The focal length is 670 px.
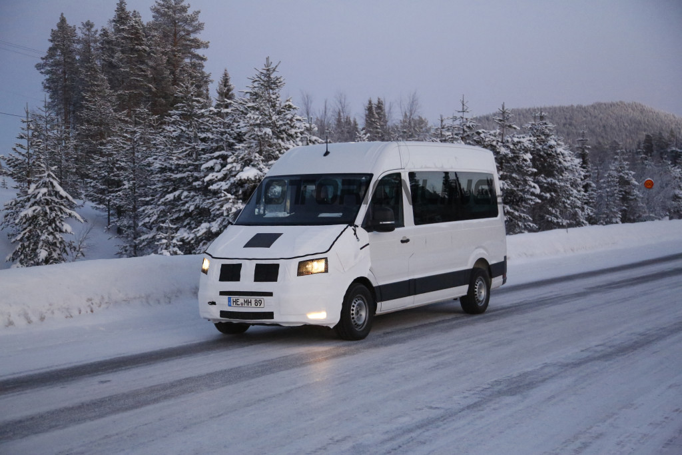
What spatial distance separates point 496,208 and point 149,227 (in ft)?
120

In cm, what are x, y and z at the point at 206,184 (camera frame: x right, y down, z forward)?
(-776, -249, 3853)

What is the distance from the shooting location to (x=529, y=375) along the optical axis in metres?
6.78

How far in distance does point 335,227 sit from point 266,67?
28.2 meters

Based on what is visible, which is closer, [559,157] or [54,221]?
[54,221]

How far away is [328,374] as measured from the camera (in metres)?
6.99

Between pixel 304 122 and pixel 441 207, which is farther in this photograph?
pixel 304 122

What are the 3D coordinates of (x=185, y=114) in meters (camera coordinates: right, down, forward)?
(-12.45, -9.01, 53.59)

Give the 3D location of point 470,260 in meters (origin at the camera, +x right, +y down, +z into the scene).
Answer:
(2.15, 0.54, 11.10)

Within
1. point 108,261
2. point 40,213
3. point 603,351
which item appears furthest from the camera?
point 40,213

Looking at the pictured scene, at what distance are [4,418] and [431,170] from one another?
272 inches

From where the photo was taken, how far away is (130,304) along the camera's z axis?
11.1m

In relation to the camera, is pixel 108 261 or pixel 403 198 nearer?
pixel 403 198

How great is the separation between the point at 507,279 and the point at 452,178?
6.73 m

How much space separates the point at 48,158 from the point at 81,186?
1193 centimetres

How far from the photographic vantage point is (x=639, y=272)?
680 inches

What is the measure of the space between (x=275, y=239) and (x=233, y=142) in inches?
1176

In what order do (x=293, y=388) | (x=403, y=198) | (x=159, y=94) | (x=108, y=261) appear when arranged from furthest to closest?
(x=159, y=94) → (x=108, y=261) → (x=403, y=198) → (x=293, y=388)

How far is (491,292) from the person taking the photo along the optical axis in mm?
14195

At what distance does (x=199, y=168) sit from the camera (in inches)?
1592

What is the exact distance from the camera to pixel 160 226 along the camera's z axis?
4369 cm

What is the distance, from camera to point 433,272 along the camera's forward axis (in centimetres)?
1020

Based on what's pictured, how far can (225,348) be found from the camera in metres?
8.42
